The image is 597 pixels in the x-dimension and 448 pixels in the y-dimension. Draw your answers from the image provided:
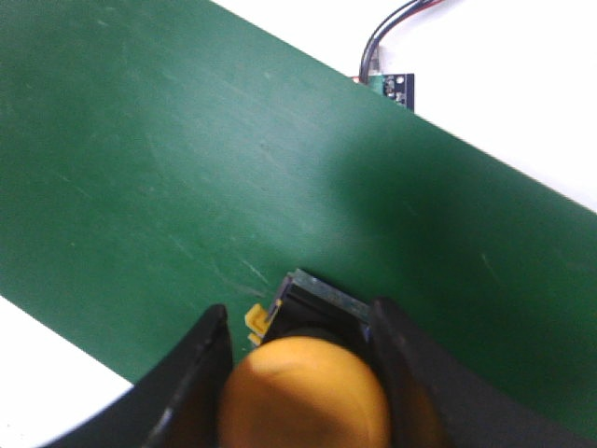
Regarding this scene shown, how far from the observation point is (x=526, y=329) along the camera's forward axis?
0.161 meters

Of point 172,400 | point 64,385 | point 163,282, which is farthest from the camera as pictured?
point 64,385

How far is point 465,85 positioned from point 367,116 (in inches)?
3.35

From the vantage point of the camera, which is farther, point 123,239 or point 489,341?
point 123,239

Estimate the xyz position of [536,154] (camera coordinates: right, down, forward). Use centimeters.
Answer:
(11.4, -2.8, 21.9)

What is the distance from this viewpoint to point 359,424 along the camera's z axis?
8.6cm

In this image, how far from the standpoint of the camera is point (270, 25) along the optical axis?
23.3 centimetres

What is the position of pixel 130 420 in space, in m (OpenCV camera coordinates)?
(-0.024, 0.030, 0.068)

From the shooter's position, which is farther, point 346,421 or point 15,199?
point 15,199

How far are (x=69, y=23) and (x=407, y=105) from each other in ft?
0.493

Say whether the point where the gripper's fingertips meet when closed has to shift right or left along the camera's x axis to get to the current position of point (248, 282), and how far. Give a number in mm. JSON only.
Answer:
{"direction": "left", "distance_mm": 21}

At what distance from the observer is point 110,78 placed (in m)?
0.179

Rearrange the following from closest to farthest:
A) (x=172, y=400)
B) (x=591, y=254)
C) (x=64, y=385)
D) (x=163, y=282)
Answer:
(x=172, y=400) → (x=591, y=254) → (x=163, y=282) → (x=64, y=385)

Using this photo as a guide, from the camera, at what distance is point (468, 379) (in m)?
0.078

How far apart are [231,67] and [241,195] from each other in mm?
47

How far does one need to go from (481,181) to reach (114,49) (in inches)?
5.67

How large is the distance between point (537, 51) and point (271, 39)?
0.130m

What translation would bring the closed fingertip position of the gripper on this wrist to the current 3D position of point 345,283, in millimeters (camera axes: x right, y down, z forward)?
(16, -6, 54)

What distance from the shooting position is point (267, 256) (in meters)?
0.175

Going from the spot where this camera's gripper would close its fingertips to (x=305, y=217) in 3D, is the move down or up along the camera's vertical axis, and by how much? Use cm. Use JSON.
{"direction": "up", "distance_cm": 3.1}

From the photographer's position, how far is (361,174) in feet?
0.542

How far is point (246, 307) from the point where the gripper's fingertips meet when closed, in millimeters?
66

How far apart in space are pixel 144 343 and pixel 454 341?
4.79 inches

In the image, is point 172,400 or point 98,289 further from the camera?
point 98,289

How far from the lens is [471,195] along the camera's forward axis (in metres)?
0.159

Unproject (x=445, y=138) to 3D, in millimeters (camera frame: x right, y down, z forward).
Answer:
(51, -26, 158)

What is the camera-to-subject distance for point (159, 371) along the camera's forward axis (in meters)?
0.084
